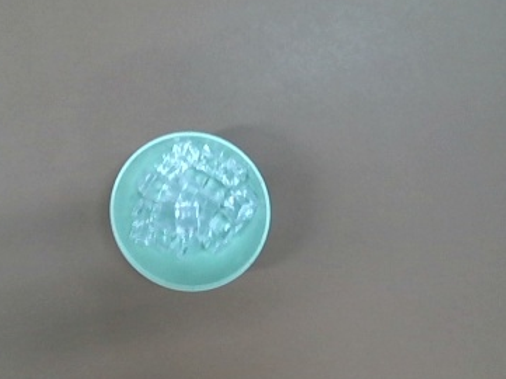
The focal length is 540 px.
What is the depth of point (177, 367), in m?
0.545
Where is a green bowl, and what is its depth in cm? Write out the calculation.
Pixel: (201, 271)
Opposite edges: (110, 211), (269, 211)
Size in pixels = 269 - 110 = 159 px
True size ≈ 13.5 cm
Depth = focal length × true size / size in pixels = 540 × 13.5 / 159 = 45.8 cm
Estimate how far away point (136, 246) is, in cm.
48.1
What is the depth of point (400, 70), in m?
0.472
